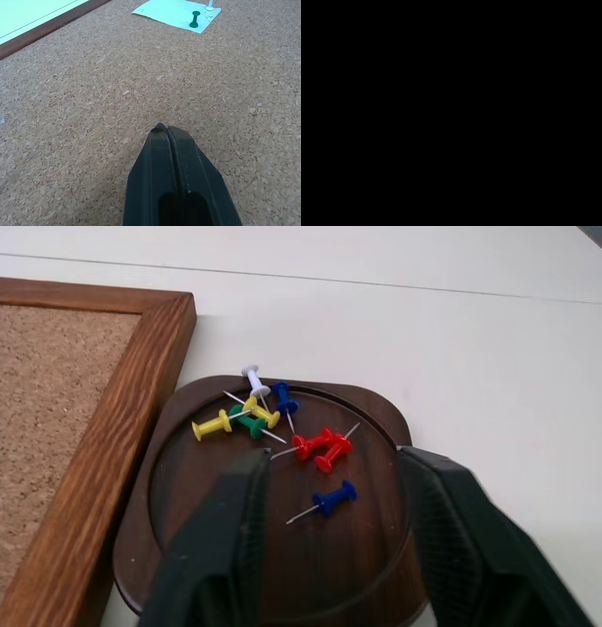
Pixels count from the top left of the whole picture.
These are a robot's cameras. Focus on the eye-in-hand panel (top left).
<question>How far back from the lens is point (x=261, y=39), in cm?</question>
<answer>~15.7 cm.</answer>
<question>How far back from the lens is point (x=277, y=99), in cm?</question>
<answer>~11.8 cm.</answer>
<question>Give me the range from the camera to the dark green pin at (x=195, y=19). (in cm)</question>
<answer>~17.0 cm.</answer>
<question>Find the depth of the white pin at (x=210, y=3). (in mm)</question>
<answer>~188 mm.</answer>
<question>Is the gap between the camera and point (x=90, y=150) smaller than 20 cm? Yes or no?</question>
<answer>Yes.</answer>
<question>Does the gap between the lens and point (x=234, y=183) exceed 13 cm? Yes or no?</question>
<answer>No.</answer>
